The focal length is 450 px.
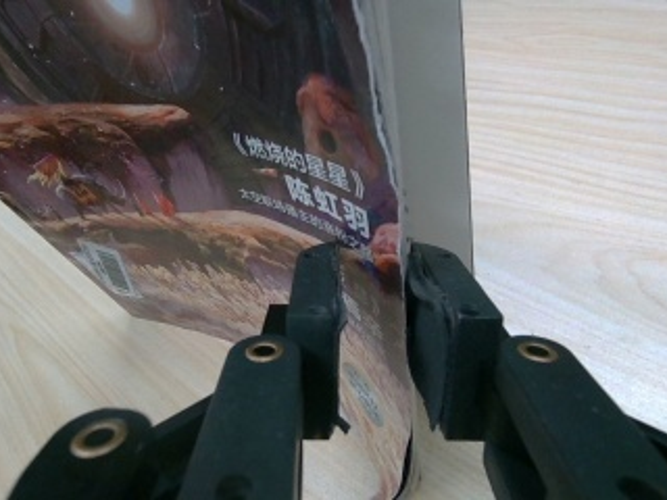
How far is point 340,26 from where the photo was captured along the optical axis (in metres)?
0.066

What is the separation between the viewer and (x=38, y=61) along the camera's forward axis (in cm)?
11.2

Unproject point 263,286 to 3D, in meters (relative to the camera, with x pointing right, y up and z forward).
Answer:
(-0.026, -0.013, 0.167)

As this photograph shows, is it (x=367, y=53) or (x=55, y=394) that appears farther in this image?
(x=55, y=394)

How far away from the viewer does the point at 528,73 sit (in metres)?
0.304

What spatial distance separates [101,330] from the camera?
250 mm

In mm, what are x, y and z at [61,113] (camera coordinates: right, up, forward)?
(-80, 40, 132)

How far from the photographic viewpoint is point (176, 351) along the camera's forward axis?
0.745ft

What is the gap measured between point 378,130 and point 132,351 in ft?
0.685

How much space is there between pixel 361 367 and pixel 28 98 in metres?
0.126

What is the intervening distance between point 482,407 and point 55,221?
19.8 centimetres

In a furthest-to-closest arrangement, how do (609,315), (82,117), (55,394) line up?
(55,394)
(609,315)
(82,117)

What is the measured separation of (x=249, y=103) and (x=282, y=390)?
0.181ft

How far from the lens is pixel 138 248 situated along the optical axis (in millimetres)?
193

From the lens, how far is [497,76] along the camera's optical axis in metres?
0.312

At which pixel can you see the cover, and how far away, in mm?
[151,157], 131 mm

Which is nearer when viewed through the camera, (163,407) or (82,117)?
(82,117)

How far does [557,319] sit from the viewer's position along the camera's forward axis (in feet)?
0.614
